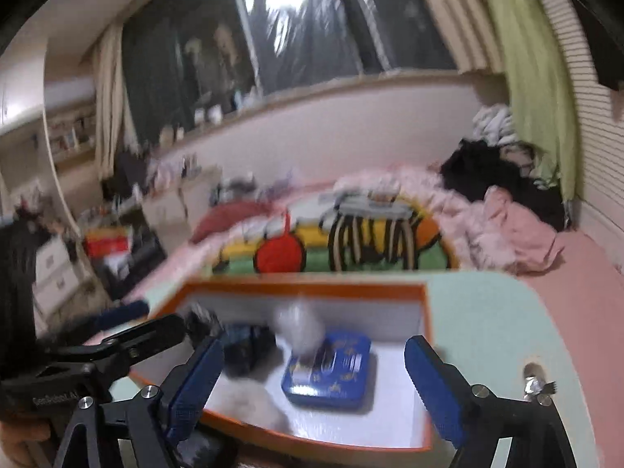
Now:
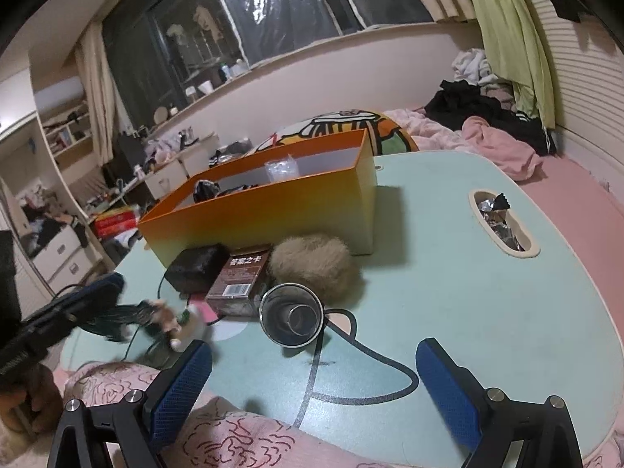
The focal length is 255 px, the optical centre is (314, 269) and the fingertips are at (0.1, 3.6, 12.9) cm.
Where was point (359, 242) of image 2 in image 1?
out of view
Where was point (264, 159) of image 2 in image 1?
[274, 292]
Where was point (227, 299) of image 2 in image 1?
out of view
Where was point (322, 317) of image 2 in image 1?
out of view
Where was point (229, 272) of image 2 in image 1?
out of view
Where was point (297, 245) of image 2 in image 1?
out of view
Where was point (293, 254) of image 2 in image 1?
out of view
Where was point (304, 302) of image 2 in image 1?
out of view
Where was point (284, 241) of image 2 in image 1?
out of view
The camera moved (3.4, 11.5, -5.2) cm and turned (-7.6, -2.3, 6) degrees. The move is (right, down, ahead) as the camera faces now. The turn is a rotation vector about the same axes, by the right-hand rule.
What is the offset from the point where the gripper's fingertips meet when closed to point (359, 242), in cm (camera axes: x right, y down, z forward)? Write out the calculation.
In image 1: out of view, so can't triangulate
Depth ≈ 17.1 cm
Right of the camera = (x − centre x) × depth / focal length = (359 − 314) × 17.1 / 255 = 3.0 cm
Down from the camera = (y − centre y) × depth / focal length = (242 − 269) × 17.1 / 255 = -1.8 cm
From the fingertips = (right, down, depth) − fingertips = (3.0, -1.8, 17.1) − (0.1, 3.6, 12.9) = (2.9, -5.4, 4.2) cm
Between the fingers? no
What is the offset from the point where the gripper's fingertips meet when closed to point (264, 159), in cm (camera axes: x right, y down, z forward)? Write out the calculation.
In image 1: (274, 292)
Lens distortion: too large to triangulate
Depth ≈ 26.0 cm
Right of the camera ≈ -5.5 cm
Down from the camera ≈ -12.2 cm
From the fingertips = (right, down, depth) − fingertips = (-5.5, -12.2, 26.0) − (0.1, 3.6, 12.9) = (-5.6, -15.8, 13.1) cm
Between the fingers? no
